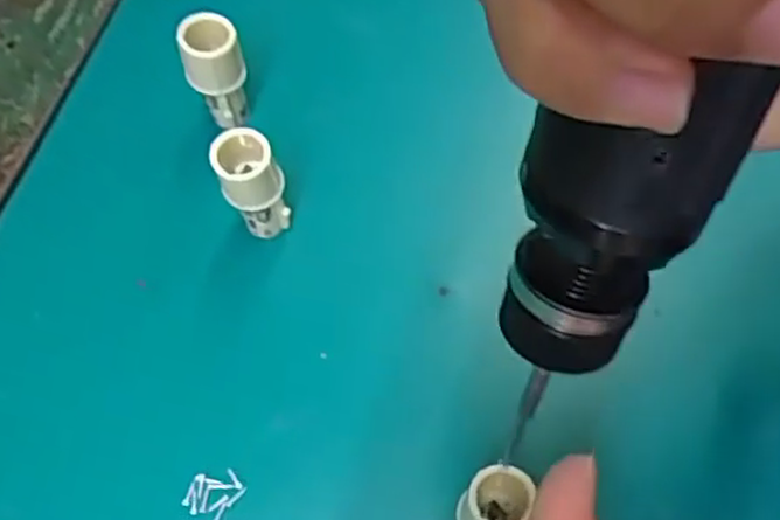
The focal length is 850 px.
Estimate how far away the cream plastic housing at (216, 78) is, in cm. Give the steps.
Opposite edges: (201, 12), (230, 129)
Actual span ≈ 4.3 cm
Apparent span = sqrt((230 - 201)^2 + (129 - 12)^2) = 121 px
Distance from the camera = focal length * actual span / apparent span = 850 * 4.3 / 121 = 30.2 cm
